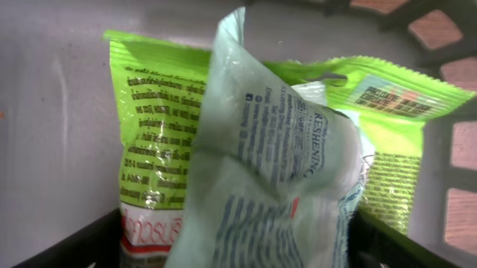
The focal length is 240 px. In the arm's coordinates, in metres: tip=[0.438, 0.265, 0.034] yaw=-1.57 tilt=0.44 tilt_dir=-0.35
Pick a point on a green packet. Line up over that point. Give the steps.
Green packet: at (398, 97)
Where the gripper would land: (235, 220)
Error right in the picture ~ 0.063 m
Error up in the picture ~ 0.049 m
Picture right, in the arm's axes = (cos(yaw), sin(yaw)) = (cos(-1.57), sin(-1.57)) = (0.001, -1.000)
Picture up, in the arm's axes = (-sin(yaw), cos(yaw)) = (1.000, 0.001)
Move = error right * picture right + error up * picture up = 0.063 * (0.001, -1.000) + 0.049 * (1.000, 0.001) = (0.049, -0.063) m
New position = tip + move = (0.438, 0.265) + (0.049, -0.063) = (0.487, 0.202) m
Distance to move = sqrt(0.049**2 + (-0.063)**2) = 0.080 m
Lined up already (within 0.02 m)? 0.080 >= 0.02, so no
